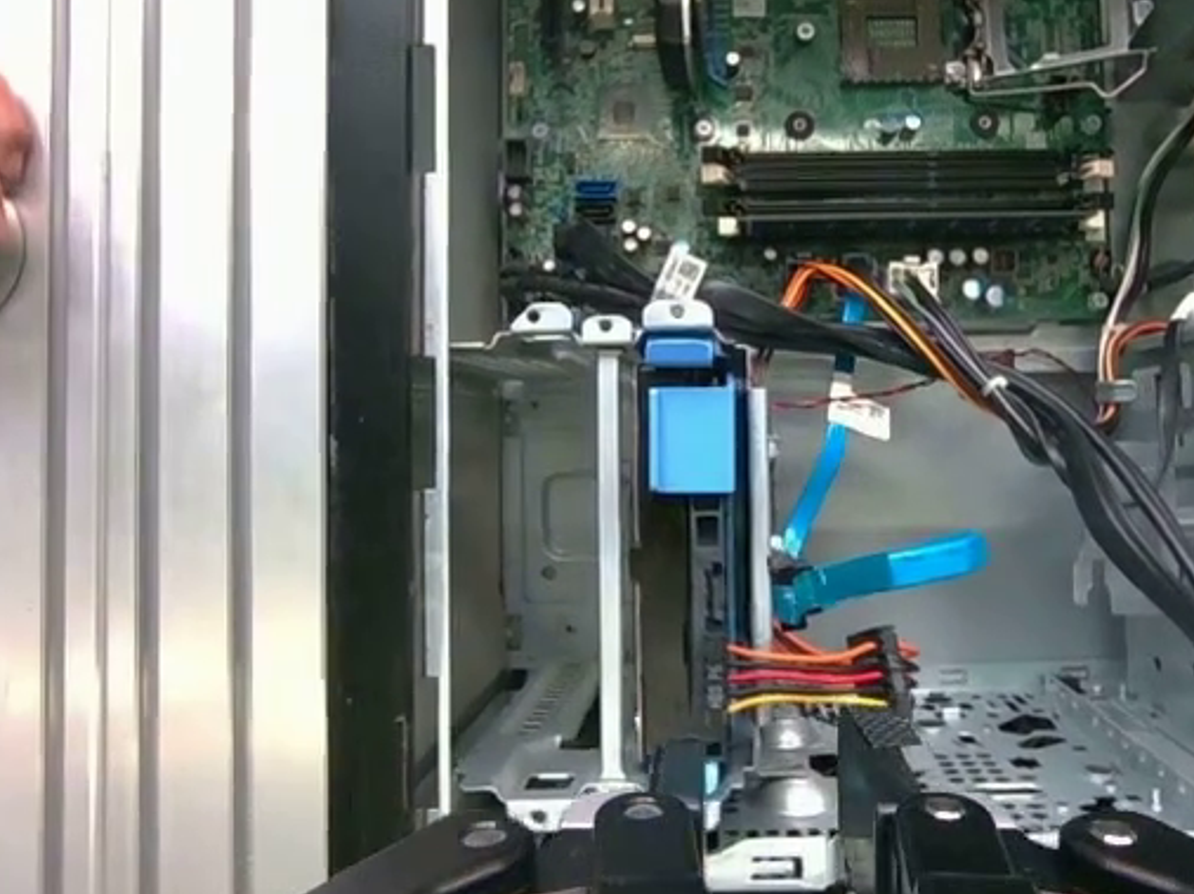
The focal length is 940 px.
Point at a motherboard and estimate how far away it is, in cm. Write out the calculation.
Pixel: (772, 71)
Opposite edges: (509, 64), (1101, 68)
Size in the image = sqrt((1101 - 509)^2 + (68 - 64)^2) = 592 px
Physical size ≈ 23.5 cm
Depth = focal length * physical size / size in the image = 940 * 23.5 / 592 = 37.3 cm
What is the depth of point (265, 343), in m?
0.40
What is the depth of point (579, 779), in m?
0.24
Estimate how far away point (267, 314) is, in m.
0.40
